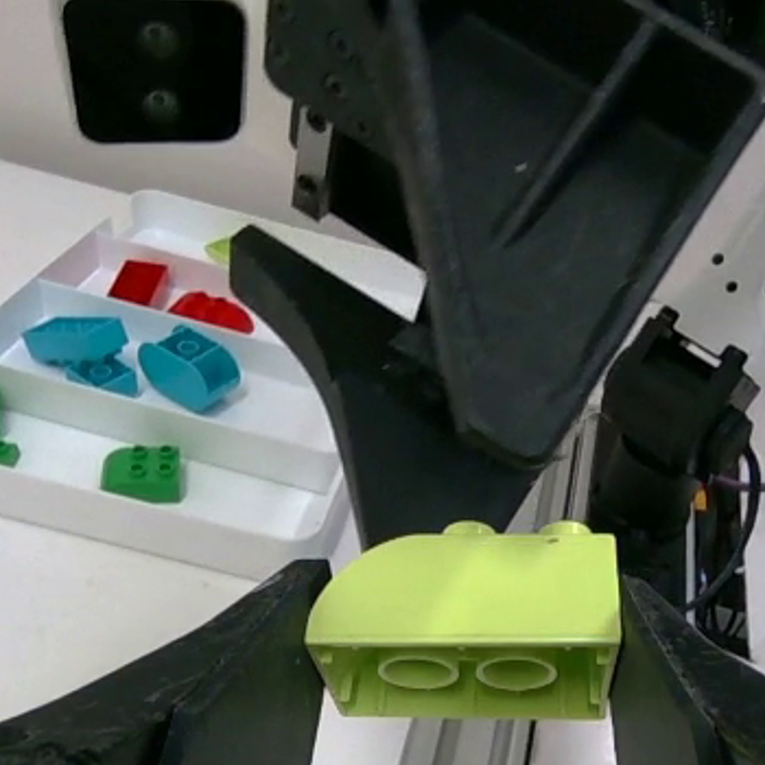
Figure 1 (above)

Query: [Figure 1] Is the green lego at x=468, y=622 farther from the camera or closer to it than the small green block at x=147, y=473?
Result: closer
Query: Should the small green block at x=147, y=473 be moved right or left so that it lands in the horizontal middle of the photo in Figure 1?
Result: right
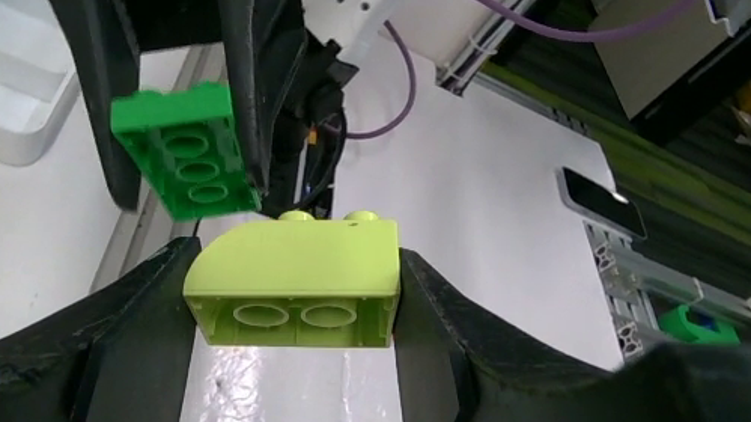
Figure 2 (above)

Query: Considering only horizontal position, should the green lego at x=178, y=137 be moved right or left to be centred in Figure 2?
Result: right
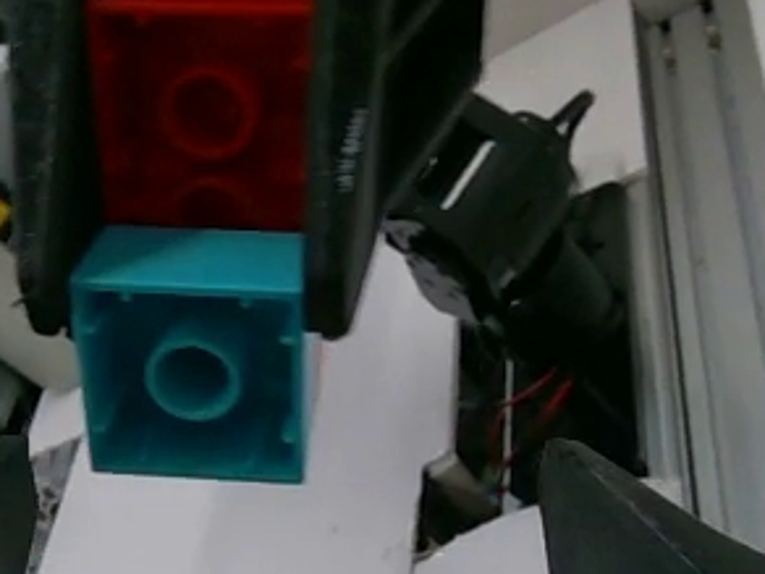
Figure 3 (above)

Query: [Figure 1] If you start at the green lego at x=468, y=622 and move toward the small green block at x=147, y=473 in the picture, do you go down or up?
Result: up
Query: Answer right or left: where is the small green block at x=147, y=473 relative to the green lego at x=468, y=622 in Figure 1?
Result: left
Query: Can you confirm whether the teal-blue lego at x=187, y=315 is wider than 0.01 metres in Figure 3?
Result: yes
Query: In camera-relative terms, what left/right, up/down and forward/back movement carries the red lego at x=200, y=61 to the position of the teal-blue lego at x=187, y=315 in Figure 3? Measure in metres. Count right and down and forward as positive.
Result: [-0.002, +0.034, -0.001]
